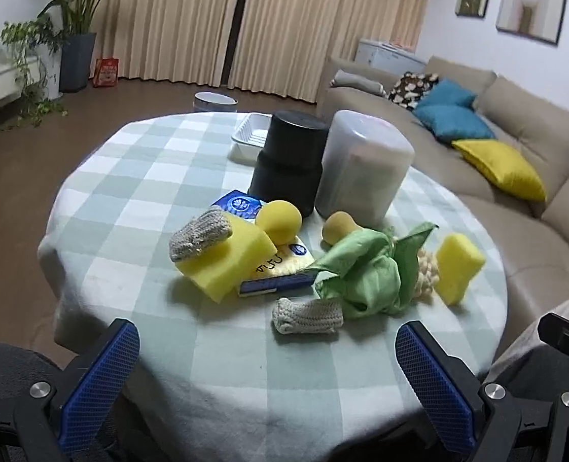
<question>Depth estimate for the green cloth, please. (Use "N/A" if it's out of view.)</question>
<answer>About 25 centimetres.</answer>
<question>quick q: the grey knit roll near <200, 235> under 13 centimetres from the cam? (Y/N)
(Use "N/A" if it's out of view.)</question>
<answer>N.</answer>
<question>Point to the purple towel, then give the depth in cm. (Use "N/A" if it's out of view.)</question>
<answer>N/A</answer>
<question>At what distance from the camera does the frosted lidded container appear? (Use "N/A" if it's out of view.)</question>
<answer>About 35 centimetres.</answer>
<question>what depth is the black cylinder at
(Use "N/A" if it's out of view.)</question>
<answer>About 34 centimetres.</answer>
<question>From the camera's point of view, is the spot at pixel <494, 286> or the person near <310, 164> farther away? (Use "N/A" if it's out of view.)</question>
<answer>N/A</answer>
